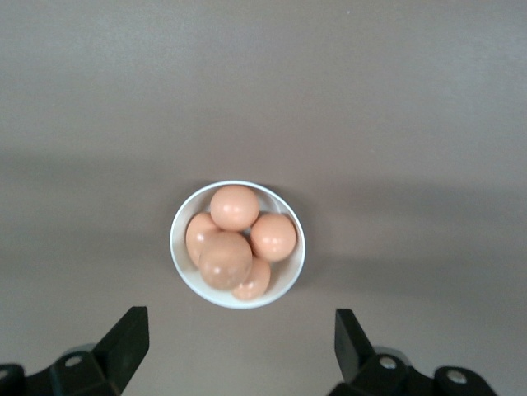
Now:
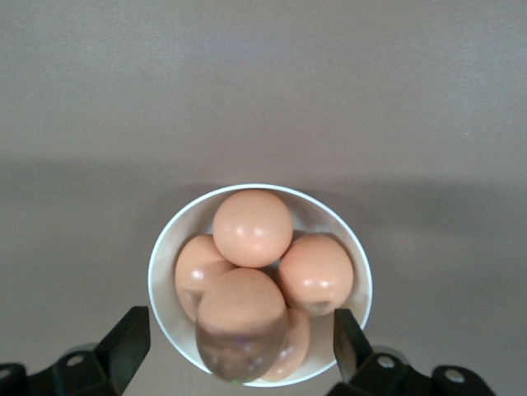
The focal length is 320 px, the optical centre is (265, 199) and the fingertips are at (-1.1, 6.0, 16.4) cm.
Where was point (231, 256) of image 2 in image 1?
[221, 224]
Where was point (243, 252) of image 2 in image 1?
[227, 222]
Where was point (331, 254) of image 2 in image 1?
[281, 225]
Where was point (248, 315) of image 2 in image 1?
[228, 253]
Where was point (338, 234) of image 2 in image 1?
[289, 214]
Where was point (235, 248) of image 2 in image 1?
[223, 219]
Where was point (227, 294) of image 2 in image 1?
[217, 243]
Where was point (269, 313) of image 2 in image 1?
[241, 253]
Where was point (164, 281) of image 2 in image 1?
[179, 241]
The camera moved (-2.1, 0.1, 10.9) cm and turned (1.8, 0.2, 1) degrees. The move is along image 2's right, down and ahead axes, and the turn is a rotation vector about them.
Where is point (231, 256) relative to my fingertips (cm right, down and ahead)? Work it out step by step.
Same point in image 1: (221, 224)
Lens distortion: small, but the parallax is too slight for a reliable depth
Depth by eye ≈ 16.4 cm
Right of the camera = (x - centre x) · depth / focal length = (231 - 265) · 16.4 / 320 = -1.7 cm
Down from the camera = (y - centre y) · depth / focal length = (256 - 199) · 16.4 / 320 = 2.9 cm
From the fingertips = (right, down, depth) - fingertips = (-1.7, 2.9, 16.4) - (-1.1, 6.0, 16.4) = (-0.6, -3.1, 0.0) cm
Is that point where the fingertips would close? no
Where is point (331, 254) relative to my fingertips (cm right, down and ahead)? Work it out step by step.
Same point in image 1: (281, 225)
Lens distortion: small
Corrected for the turn = (281, 225) rotated by (-1.8, -0.2, -1) degrees = (280, 235)
Parallax in x = 280 - 331 = -51 px
Pixels from centre = 280 - 265 = 15 px
Depth = (focal length · move right - pixels from centre · move ahead) / parallax = (320 · (-2.1) - 15 · 10.9) / (-51) = (-672 - 163.5) / (-51) = -835.5 / (-51) = 16.4 cm
Right of the camera = (x - centre x) · depth / focal length = (331 - 265) · 16.4 / 320 = 3.4 cm
Down from the camera = (y - centre y) · depth / focal length = (254 - 199) · 16.4 / 320 = 2.8 cm
From the fingertips = (right, down, depth) - fingertips = (3.4, 2.8, 16.4) - (-1.1, 6.0, 16.4) = (4.5, -3.2, 0.0) cm
Is that point where the fingertips would close? no
